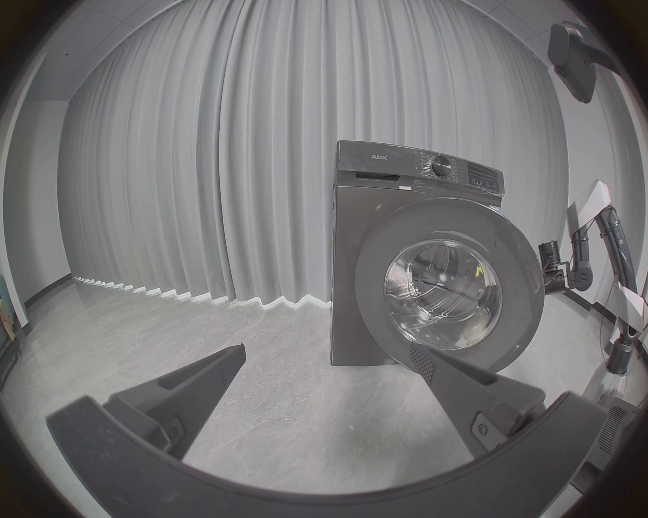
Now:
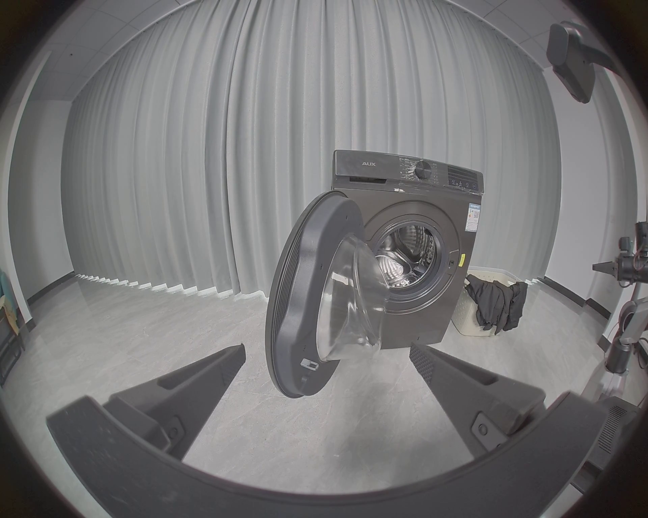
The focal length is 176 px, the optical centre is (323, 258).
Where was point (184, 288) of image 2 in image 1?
[178, 293]
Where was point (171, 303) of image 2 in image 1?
[164, 310]
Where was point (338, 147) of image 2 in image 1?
[341, 139]
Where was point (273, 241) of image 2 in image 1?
[270, 245]
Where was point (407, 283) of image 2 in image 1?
[416, 294]
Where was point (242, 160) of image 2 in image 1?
[237, 157]
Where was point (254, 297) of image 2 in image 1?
[251, 304]
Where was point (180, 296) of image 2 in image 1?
[174, 302]
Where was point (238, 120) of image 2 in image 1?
[232, 114]
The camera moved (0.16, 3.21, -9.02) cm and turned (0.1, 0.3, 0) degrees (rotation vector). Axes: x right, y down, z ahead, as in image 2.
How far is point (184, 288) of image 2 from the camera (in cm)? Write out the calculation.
Same point in image 1: (178, 293)
Lens distortion: too large to triangulate
Depth ≈ 121.4 cm
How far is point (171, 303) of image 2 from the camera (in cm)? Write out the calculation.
Same point in image 1: (164, 310)
Lens distortion: too large to triangulate
Depth ≈ 106.6 cm
